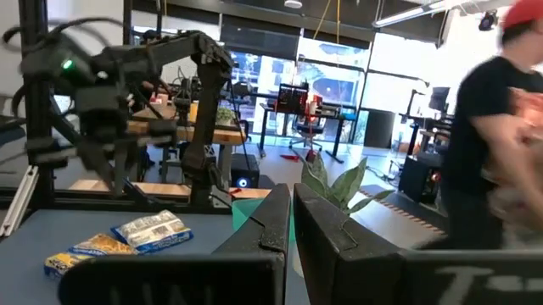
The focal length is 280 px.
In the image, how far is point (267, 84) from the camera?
4620 mm

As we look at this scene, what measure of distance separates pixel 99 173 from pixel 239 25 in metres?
4.595

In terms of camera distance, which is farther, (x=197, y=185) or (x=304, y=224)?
(x=197, y=185)

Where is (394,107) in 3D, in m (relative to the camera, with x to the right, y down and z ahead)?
(2.197, -0.793, 4.954)

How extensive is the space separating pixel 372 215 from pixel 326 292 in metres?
2.980

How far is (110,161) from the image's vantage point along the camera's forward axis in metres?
0.373

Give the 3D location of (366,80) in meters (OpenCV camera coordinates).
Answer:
(1.662, -1.240, 4.812)

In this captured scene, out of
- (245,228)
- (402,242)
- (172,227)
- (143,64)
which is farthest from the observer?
(402,242)

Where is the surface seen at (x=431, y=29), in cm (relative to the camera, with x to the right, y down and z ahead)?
(273.7, -208.9, 470.2)

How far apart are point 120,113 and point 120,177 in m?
0.087

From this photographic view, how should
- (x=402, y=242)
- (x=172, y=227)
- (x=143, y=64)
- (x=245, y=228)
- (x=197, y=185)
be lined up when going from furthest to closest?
(x=402, y=242), (x=197, y=185), (x=172, y=227), (x=143, y=64), (x=245, y=228)

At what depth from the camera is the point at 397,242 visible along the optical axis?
2.333m

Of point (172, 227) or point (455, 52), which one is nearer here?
point (172, 227)

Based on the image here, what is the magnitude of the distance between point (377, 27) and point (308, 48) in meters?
1.217

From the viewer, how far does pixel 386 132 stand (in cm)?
491.0

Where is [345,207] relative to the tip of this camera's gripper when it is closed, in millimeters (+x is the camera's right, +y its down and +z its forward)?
(126, 85, 399)

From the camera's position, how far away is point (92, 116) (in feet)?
1.200

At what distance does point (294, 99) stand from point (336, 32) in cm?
139.2

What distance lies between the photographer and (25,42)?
61.3cm

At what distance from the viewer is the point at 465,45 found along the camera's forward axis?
171.54 inches

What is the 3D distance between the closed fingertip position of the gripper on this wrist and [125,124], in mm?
353

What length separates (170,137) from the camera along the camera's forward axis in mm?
425

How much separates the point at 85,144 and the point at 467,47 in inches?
213.69

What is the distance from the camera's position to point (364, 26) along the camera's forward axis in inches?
183.61

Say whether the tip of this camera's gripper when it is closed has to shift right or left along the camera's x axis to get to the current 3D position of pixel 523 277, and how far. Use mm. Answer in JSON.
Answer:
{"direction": "right", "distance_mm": 24}

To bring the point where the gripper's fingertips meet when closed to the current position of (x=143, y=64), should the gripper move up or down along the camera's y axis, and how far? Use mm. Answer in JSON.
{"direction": "up", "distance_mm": 158}
